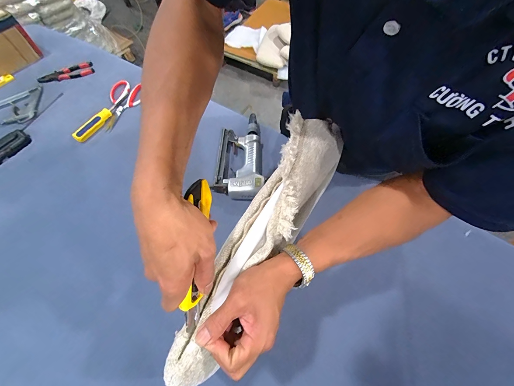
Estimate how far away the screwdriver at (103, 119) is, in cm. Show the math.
Opposite edges: (75, 140), (127, 96)
Actual span across the line of sight ≈ 18.6 cm
Span in pixels = √((127 − 75)² + (140 − 96)²) = 68 px
Focal length ≈ 250 px
Depth = focal length × actual span / span in pixels = 250 × 18.6 / 68 = 68.4 cm
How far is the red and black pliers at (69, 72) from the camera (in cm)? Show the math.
Opposite edges: (37, 81), (92, 66)
Actual span across the line of sight ≈ 17.6 cm
Span in pixels = √((92 − 37)² + (81 − 66)²) = 57 px
Depth = focal length × actual span / span in pixels = 250 × 17.6 / 57 = 77.2 cm
